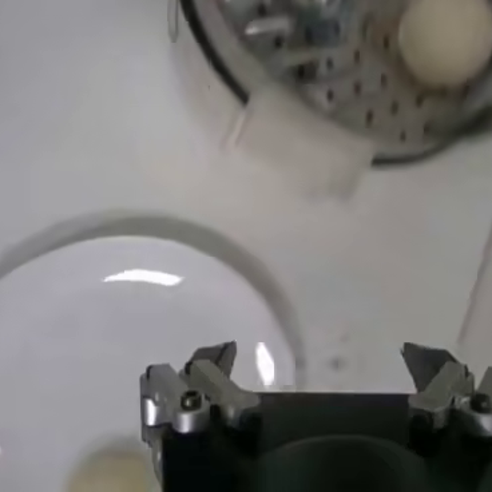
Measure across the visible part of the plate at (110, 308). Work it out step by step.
True size ~ 18.3 cm
Opposite edges: (34, 259), (119, 441)
Apparent size = sqrt((119 - 34)**2 + (441 - 259)**2) = 201 px
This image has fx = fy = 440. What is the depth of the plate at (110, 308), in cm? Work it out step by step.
Depth = focal length * true size / apparent size = 440 * 18.3 / 201 = 40.1 cm
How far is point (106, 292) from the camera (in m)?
0.394
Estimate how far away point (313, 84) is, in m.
0.321
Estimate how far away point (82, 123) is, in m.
0.400
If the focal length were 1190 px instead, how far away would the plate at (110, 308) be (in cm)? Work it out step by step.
Depth = focal length * true size / apparent size = 1190 * 18.3 / 201 = 108.3 cm
